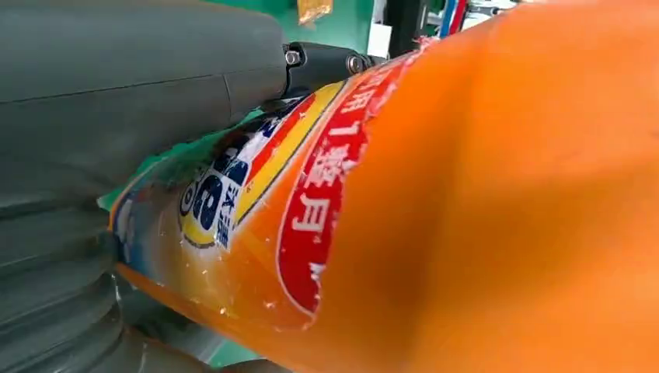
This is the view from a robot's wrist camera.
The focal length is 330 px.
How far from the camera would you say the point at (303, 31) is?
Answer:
Its depth is about 548mm.
